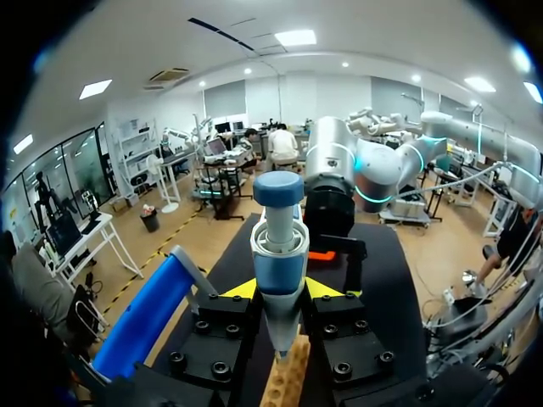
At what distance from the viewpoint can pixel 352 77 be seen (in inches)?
143.31

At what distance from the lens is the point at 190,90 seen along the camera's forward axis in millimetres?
4184

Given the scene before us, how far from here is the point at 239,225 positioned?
2.17 m

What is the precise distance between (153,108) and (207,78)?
165.3cm

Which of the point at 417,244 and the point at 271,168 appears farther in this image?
the point at 271,168

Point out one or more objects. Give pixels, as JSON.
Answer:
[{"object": "pipette", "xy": [279, 255]}]

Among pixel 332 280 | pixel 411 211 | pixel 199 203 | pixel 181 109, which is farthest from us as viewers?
pixel 181 109

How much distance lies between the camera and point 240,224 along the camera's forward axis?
2189 mm

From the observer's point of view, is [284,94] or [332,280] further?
[284,94]

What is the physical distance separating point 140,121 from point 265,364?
202.65 inches

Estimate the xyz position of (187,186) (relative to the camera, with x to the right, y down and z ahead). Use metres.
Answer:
(-1.991, -0.545, 3.462)

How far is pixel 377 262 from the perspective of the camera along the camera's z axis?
55.7 centimetres

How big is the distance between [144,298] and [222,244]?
1.75 meters

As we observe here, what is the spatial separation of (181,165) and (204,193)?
2.27 meters

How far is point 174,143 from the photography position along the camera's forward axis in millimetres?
3789

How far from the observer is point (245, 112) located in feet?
16.35

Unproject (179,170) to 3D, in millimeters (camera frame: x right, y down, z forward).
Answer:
(-2674, -1105, 4158)

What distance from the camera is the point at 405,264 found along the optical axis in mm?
525
